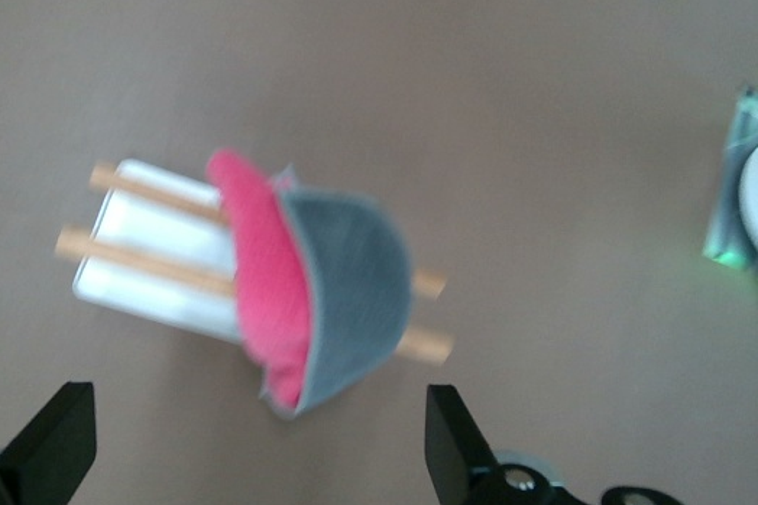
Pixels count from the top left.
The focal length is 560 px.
How far are the tips of the gripper jaws from the towel at x=324, y=285? Give it in millimetres.
=> I'd put it at 149 millimeters.
